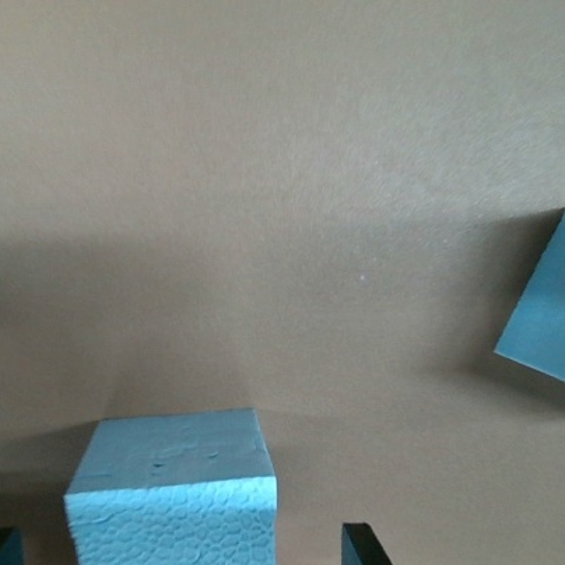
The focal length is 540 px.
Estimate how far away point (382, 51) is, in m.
0.187
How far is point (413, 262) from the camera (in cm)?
20.0
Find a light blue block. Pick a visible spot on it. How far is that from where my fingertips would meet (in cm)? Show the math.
Where the fingertips would meet: pixel (182, 535), depth ≈ 16.4 cm
Light blue block: pixel (174, 495), depth ≈ 14.6 cm
Forward = object depth − fingertip depth = 14.6 − 16.4 = -1.8 cm
Right of the fingertips ≈ -0.1 cm
Down from the fingertips ≈ -1.7 cm
Straight-line distance = √(forward² + right² + down²) = √((-1.8)² + (-0.1)² + (-1.7)²) = 2.5 cm
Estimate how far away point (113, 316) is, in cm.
20.2
